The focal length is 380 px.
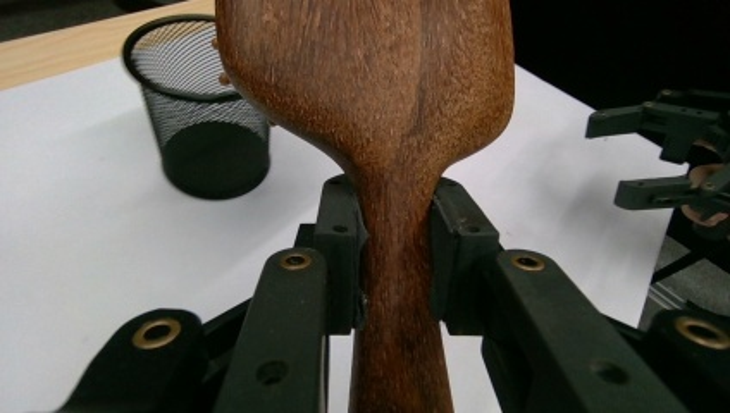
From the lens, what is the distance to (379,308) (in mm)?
83

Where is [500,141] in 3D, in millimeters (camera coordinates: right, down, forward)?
(146, -70, 404)

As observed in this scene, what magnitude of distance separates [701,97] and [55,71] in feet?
1.847

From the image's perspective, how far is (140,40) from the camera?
22.7 centimetres

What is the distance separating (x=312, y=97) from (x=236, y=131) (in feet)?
0.542

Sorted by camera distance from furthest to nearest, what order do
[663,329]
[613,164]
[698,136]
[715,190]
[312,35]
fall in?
1. [613,164]
2. [698,136]
3. [715,190]
4. [312,35]
5. [663,329]

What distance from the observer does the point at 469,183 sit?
354 millimetres

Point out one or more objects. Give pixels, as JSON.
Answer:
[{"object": "mesh cup", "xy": [205, 110]}]

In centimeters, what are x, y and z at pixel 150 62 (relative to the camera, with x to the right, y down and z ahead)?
(-13.6, -9.2, 23.6)

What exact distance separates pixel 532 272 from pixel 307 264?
0.140 feet

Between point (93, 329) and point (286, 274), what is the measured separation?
0.211 meters

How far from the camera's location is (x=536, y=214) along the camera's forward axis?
1.150 feet

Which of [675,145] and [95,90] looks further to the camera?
[95,90]

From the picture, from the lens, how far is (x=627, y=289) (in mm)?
319

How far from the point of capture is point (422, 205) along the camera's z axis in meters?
0.094

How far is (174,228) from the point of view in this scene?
262mm

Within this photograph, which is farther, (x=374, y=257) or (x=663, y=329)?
(x=374, y=257)

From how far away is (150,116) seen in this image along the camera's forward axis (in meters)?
0.234
